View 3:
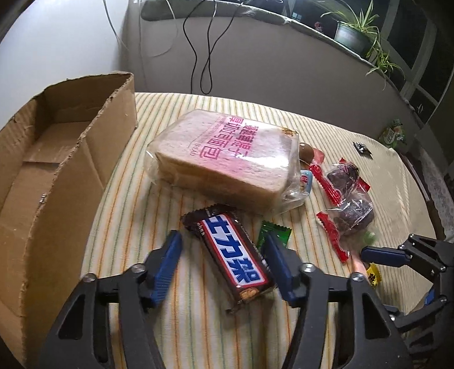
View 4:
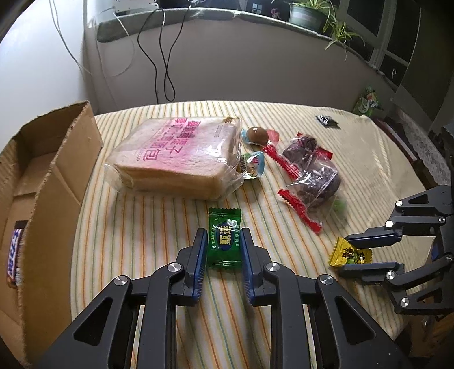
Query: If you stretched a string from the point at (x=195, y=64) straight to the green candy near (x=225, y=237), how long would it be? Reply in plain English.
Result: About 0.543 m, straight-line.
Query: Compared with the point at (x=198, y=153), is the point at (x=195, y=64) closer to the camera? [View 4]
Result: No.
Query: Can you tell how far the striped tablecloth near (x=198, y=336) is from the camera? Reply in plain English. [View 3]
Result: The depth is 0.079 m.
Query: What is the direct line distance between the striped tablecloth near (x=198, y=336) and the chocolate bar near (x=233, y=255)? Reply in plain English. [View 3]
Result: Looks like 0.060 m.
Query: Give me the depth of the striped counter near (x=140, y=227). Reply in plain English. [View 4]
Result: I'd say 0.131 m.
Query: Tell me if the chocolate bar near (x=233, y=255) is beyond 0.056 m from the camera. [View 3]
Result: Yes.
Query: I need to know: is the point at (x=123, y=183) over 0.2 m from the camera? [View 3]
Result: No.
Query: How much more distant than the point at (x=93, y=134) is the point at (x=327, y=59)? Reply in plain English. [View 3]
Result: The gap is 0.331 m.
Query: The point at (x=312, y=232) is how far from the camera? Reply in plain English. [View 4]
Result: The point at (x=312, y=232) sits about 0.148 m away.
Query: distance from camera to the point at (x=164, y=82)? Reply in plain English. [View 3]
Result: Estimated at 0.493 m.
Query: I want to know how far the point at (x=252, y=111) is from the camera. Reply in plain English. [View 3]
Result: Estimated at 0.241 m.
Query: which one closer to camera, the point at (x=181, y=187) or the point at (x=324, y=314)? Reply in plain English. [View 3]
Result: The point at (x=324, y=314), by the look of it.
